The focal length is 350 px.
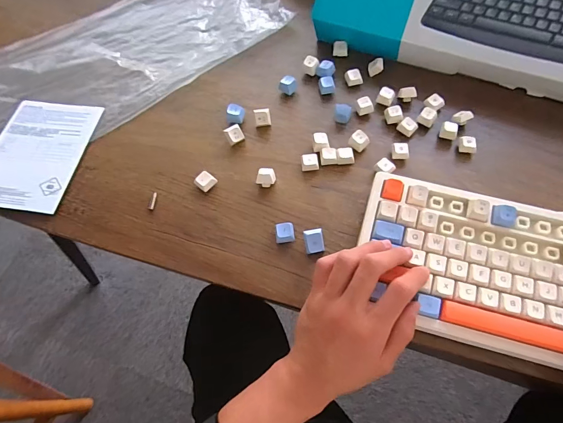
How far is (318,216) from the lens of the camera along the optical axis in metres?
0.355

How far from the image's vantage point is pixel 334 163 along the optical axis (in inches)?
14.82

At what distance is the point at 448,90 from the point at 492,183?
0.132 meters

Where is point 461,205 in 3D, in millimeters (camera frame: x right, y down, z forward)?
(173, -5, 316)

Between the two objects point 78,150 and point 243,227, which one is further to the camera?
point 78,150

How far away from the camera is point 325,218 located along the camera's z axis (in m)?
0.353

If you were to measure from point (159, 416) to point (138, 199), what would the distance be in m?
0.851

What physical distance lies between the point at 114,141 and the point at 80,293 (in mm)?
881

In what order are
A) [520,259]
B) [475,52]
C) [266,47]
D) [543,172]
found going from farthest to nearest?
[266,47], [475,52], [543,172], [520,259]

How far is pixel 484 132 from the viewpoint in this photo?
0.381m

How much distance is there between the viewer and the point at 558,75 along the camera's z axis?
369mm

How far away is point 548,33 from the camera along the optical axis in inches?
14.18

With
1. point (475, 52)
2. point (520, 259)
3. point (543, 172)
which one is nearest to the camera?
point (520, 259)

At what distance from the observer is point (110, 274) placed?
1.127 metres

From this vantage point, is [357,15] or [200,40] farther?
[200,40]

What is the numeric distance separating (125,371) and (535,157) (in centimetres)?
109.1

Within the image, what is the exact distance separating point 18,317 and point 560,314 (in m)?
1.314

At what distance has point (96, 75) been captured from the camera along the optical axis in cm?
46.8

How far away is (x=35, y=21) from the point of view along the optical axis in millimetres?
527

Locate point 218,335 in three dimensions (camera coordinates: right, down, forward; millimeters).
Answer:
(-97, 199, 550)

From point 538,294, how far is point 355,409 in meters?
0.774

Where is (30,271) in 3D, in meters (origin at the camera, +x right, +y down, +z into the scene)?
(-0.771, 0.195, 1.161)

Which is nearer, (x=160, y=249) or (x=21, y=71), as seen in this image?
(x=160, y=249)
